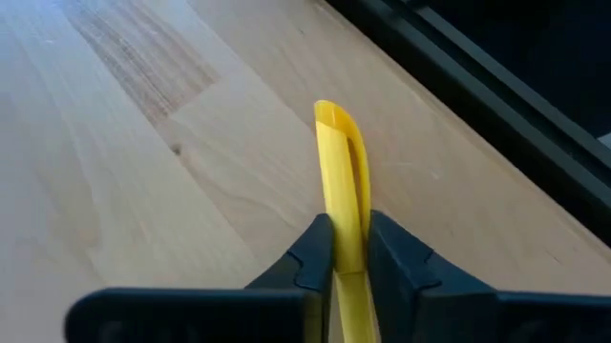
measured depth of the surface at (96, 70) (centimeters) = 12.7
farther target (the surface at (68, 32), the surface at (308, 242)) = surface at (68, 32)
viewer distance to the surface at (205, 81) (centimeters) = 12.4
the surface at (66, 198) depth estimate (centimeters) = 11.3
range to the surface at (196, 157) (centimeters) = 11.6
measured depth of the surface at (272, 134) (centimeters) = 11.8
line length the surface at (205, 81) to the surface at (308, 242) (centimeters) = 8.2
